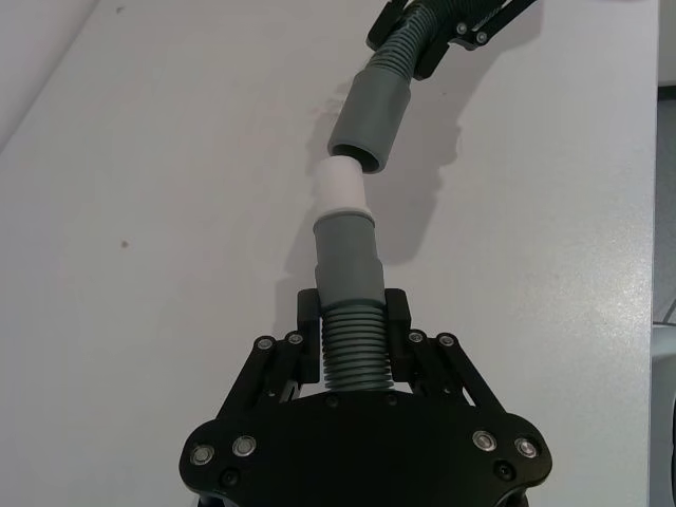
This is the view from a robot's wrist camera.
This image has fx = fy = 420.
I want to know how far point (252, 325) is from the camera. About 0.274m.
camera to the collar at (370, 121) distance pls About 0.185m.
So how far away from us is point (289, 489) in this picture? About 0.094m.
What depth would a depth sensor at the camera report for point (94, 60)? About 0.440m.
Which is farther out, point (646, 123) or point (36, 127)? Point (36, 127).
